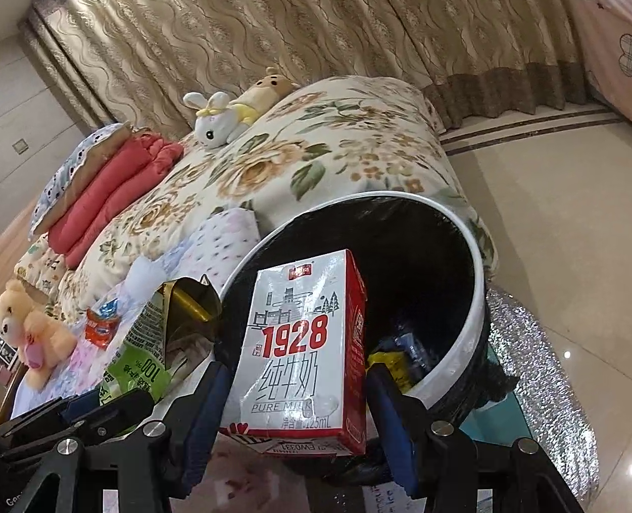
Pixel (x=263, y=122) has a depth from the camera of 70.0 centimeters.
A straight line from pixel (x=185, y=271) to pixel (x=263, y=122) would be 45.6 centimeters long.
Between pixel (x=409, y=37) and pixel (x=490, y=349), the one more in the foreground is pixel (x=490, y=349).
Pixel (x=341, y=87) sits 73.0 centimeters from the camera.
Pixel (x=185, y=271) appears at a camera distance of 41.2 centimeters.
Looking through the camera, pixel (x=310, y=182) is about 44.9 centimeters away.
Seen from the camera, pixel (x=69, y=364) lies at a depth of 42.5 centimeters.
